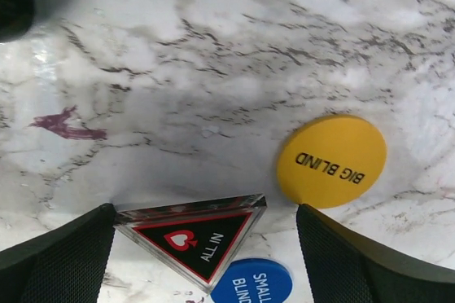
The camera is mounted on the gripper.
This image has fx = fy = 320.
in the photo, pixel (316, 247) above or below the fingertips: Below
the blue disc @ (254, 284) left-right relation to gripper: Right
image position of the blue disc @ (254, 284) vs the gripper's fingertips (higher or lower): Lower
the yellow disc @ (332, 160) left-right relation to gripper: Right
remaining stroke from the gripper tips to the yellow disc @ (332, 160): 0.011 m
